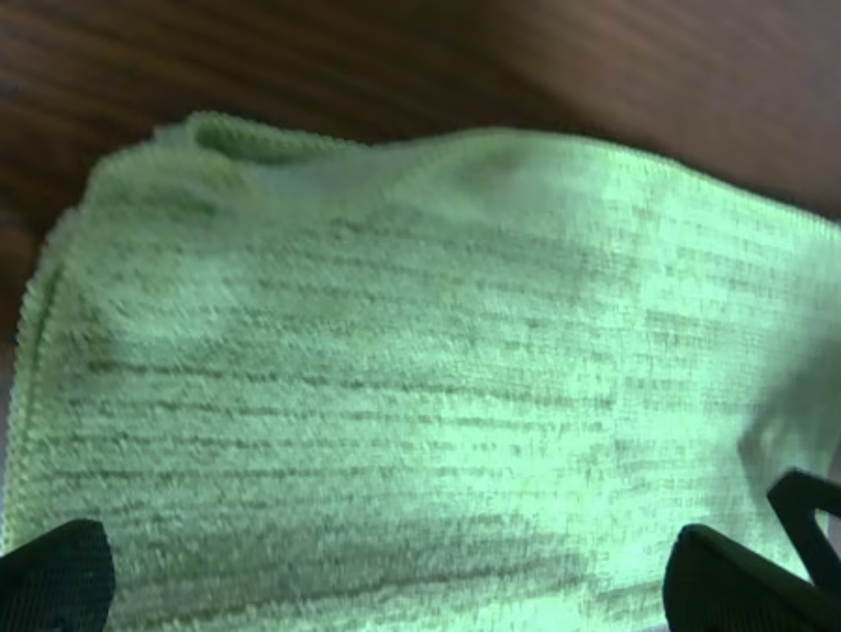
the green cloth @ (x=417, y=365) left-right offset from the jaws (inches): 0.4 right
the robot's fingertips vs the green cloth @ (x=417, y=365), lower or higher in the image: lower
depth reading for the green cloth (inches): 6.3
